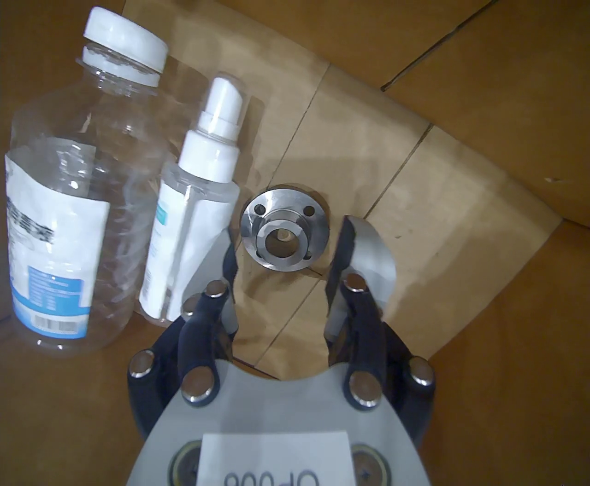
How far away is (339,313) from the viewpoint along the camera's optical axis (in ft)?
0.265

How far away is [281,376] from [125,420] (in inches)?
4.42

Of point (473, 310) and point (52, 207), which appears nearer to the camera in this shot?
point (52, 207)

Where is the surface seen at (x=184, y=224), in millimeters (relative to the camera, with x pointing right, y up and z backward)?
(-52, 5, -113)

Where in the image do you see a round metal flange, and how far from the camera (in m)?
(284,232), 0.133 m

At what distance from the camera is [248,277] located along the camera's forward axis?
160 mm

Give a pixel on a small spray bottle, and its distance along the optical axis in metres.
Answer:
[193,207], 0.111 metres

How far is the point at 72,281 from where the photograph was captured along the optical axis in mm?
96

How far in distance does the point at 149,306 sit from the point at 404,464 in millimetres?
143

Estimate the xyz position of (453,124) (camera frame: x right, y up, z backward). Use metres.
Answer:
(0.079, 0.051, -0.097)

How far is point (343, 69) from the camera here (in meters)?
0.106

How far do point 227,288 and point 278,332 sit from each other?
0.338ft

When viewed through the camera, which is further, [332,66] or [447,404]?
[447,404]

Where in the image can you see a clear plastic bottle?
(59, 222)

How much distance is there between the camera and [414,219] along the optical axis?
0.443ft

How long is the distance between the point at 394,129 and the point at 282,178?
67 mm

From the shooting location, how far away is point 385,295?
0.093 meters

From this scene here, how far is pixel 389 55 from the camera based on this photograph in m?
0.076

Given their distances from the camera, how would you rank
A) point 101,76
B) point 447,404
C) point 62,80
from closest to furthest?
point 101,76 < point 62,80 < point 447,404

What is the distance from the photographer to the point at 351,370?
60mm
